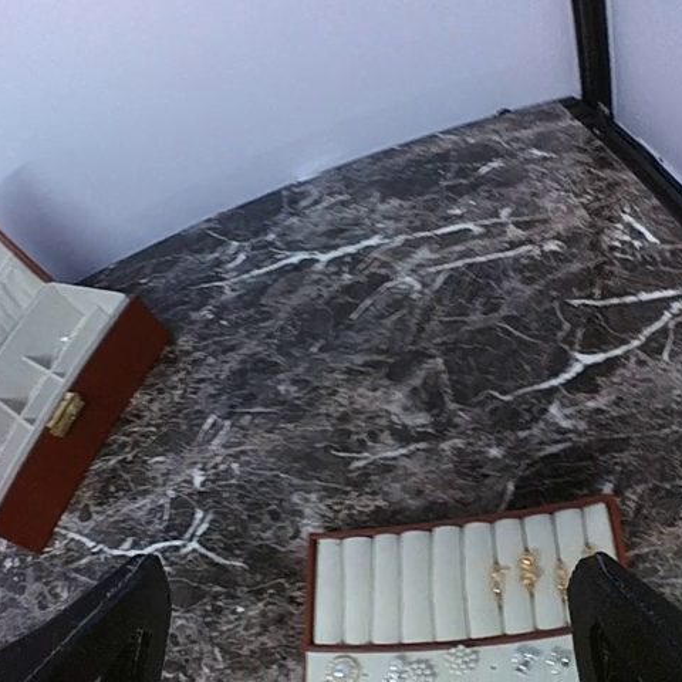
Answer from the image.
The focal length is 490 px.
**What's the straight-line gap from fingertip to the wooden box at [31, 444]? Answer in cm. Digits only.**
33.6

